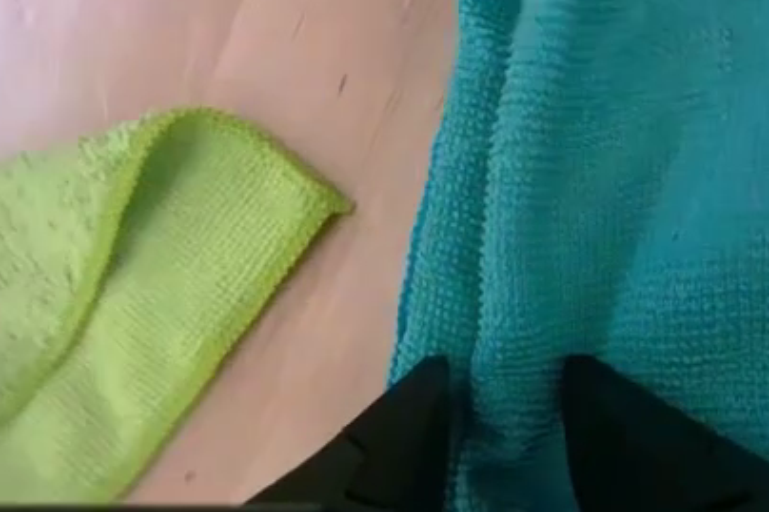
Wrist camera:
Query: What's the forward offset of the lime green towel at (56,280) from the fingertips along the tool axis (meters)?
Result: About 0.039 m.
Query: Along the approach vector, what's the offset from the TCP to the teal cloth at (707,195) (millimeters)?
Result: About 5 mm.
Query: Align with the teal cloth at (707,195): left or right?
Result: Right.
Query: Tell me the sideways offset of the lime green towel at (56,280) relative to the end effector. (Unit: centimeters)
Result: 10.3 cm left.
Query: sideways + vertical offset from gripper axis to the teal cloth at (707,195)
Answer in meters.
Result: 0.033 m right, 0.035 m up.
